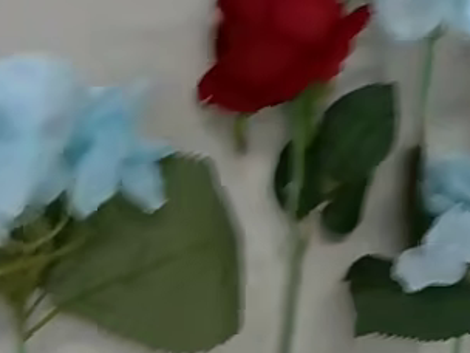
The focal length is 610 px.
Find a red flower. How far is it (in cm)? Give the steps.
Location: (271, 34)
Opposite edges: (216, 27), (347, 57)
Apparent span = √((347 − 216)² + (57 − 27)²) = 134 px
True span ≈ 6.6 cm
Distance = focal length × true span ÷ apparent span = 610 × 6.6 ÷ 134 = 30.0 cm
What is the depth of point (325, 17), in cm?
29.2
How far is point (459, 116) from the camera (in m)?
0.442
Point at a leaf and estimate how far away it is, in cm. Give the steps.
Location: (180, 277)
Opposite edges: (97, 324), (231, 222)
Apparent span = √((231 − 97)² + (324 − 222)²) = 168 px
True span ≈ 7.9 cm
Distance = focal length × true span ÷ apparent span = 610 × 7.9 ÷ 168 = 28.7 cm
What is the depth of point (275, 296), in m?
0.360
